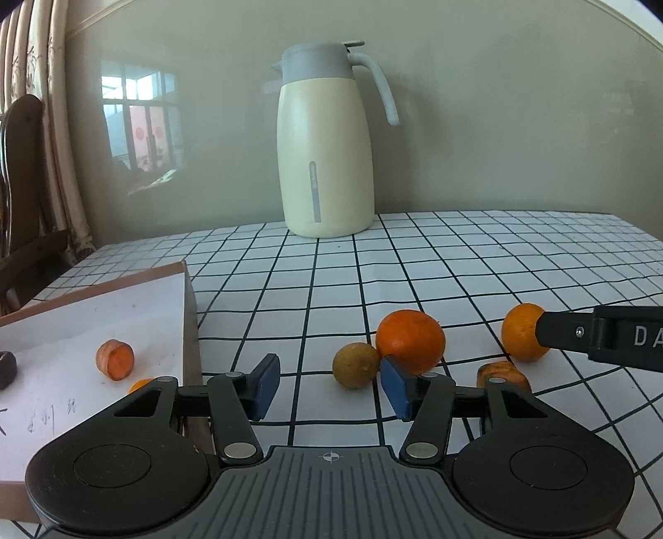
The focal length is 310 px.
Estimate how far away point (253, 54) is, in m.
0.410
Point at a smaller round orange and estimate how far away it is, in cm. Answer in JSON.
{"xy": [523, 332], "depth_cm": 16.7}
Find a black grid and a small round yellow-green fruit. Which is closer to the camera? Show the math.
Black grid: pixel (477, 265), depth ~ 30.9 cm
Small round yellow-green fruit: pixel (355, 365), depth ~ 16.9 cm
Depths: 16.9 < 30.9
Closer: small round yellow-green fruit
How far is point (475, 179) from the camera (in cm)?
49.9
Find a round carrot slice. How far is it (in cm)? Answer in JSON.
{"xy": [115, 359], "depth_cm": 17.8}
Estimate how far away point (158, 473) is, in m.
0.047
